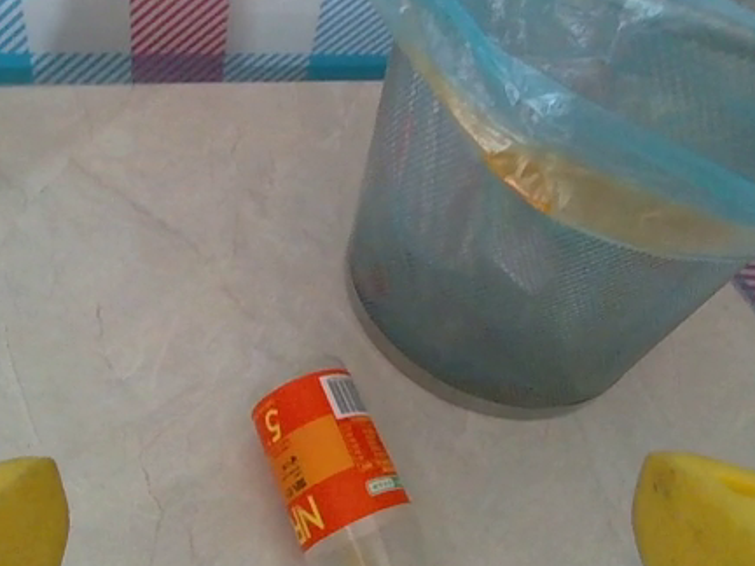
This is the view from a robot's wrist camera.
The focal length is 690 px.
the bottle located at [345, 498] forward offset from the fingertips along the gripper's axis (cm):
16.4
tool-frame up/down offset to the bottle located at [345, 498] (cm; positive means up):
-17.9
